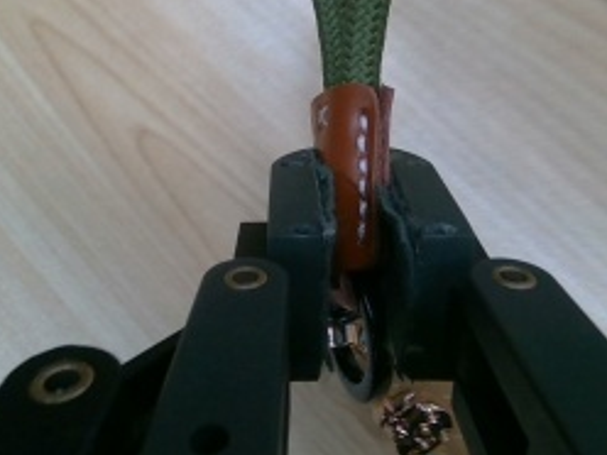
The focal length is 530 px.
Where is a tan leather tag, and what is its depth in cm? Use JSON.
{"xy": [351, 108], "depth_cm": 9.0}
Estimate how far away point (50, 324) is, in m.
0.14
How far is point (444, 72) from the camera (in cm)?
15.3
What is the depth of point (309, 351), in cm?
7.7
